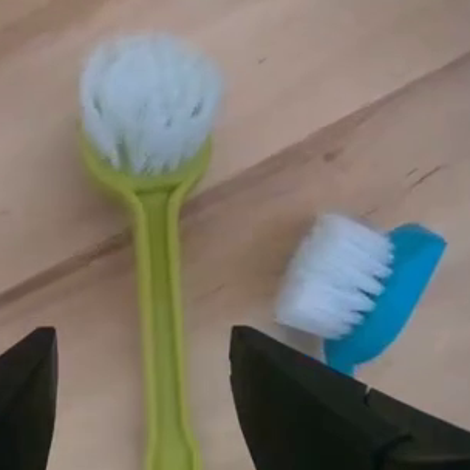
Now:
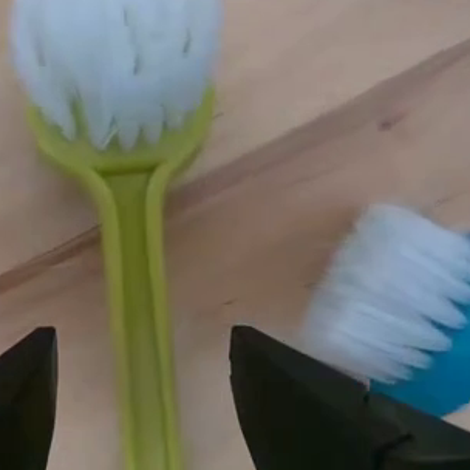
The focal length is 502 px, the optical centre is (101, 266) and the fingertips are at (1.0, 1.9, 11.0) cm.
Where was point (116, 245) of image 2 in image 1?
[146, 246]
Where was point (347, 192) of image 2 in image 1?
[303, 205]
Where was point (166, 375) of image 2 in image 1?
[179, 351]
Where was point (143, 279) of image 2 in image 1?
[163, 268]
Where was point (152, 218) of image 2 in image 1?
[171, 226]
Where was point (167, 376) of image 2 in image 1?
[180, 352]
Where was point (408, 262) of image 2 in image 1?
[347, 252]
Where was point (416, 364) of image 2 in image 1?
[354, 321]
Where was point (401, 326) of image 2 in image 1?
[343, 296]
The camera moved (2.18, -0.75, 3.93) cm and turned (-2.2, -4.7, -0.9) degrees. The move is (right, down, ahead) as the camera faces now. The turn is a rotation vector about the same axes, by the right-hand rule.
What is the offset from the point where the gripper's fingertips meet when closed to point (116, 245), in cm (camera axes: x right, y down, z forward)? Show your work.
Same point in image 1: (146, 246)
Lens distortion: small
With the camera's turn undone = (146, 246) rotated by (2.2, 4.7, 0.9) degrees = (189, 227)
Disparity in x = 189 − 116 = 73 px
Pixels from centre = 189 − 101 = 88 px
Depth = (focal length × move right − pixels from centre × move ahead) / disparity = (502 × 2.18 − 88 × 3.93) / 73 = (1094.36 − 345.84) / 73 = 748.52 / 73 = 10.3 cm
Right of the camera = (x − centre x) × depth / focal length = (116 − 101) × 10.3 / 502 = 0.3 cm
Down from the camera = (y − centre y) × depth / focal length = (245 − 266) × 10.3 / 502 = -0.4 cm
From the fingertips = (right, down, depth) − fingertips = (0.3, -0.4, 10.3) − (1.0, 1.9, 11.0) = (-0.7, -2.3, -0.7) cm
Would closing now pinch that exact spot? no
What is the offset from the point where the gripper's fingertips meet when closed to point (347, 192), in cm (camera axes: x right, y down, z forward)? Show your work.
Same point in image 1: (303, 205)
Lens distortion: small
With the camera's turn undone = (303, 205) rotated by (2.2, 4.7, 0.9) degrees = (355, 186)
Disparity in x = 355 − 347 = 8 px, too small to triangulate
Depth ≈ 12.3 cm
Right of the camera = (x − centre x) × depth / focal length = (347 − 101) × 12.3 / 502 = 6.0 cm
Down from the camera = (y − centre y) × depth / focal length = (192 − 266) × 12.3 / 502 = -1.8 cm
From the fingertips = (right, down, depth) − fingertips = (6.0, -1.8, 12.3) − (1.0, 1.9, 11.0) = (5.0, -3.7, 1.3) cm
Would closing now pinch that exact spot? no
